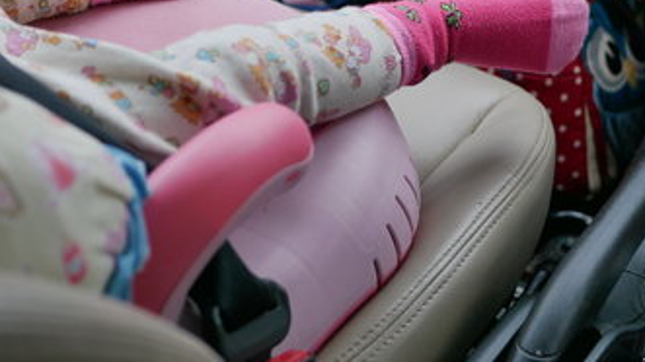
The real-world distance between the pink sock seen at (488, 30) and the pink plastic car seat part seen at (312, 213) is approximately 0.26 meters.
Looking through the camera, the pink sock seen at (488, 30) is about 1.40 meters away.
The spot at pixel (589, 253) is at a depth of 1.29 meters.
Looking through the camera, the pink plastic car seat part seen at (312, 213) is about 1.22 meters away.
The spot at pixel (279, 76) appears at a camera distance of 1.27 meters.
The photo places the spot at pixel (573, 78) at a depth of 1.58 meters.
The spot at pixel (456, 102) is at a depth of 1.41 meters.
